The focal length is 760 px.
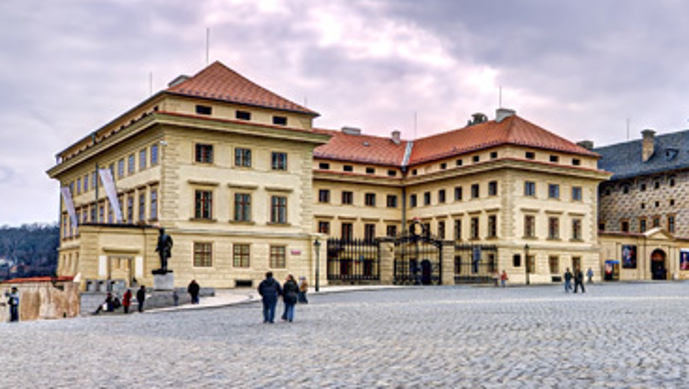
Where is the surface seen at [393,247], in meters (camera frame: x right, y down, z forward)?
(3.70, 3.91, 56.56)

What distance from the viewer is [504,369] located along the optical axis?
9.78m

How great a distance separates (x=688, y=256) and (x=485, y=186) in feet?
68.3

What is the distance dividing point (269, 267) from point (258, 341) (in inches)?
1303

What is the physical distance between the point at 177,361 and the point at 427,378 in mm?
4422

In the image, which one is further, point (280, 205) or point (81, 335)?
point (280, 205)

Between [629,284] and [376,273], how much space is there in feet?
64.1

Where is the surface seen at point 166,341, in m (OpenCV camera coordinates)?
(-3.50, 2.95, 15.89)

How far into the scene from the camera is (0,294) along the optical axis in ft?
126

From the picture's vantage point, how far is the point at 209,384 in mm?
9287

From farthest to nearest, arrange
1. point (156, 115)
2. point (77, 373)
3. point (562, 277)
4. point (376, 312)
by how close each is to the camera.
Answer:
1. point (562, 277)
2. point (156, 115)
3. point (376, 312)
4. point (77, 373)

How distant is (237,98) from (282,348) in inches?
1433

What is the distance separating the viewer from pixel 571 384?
27.3 feet

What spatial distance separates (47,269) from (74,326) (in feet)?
183

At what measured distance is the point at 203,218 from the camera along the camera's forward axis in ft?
153

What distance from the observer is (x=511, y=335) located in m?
14.5

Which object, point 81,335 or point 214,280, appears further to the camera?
point 214,280

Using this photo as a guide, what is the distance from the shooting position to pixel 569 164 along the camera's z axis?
59.3 m

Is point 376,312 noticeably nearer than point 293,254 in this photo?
Yes

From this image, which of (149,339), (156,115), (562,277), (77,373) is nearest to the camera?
(77,373)

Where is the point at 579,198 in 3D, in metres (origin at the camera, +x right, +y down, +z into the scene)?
(18.87, 0.26, 59.47)

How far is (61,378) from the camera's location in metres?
10.5

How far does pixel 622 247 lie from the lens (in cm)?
6206
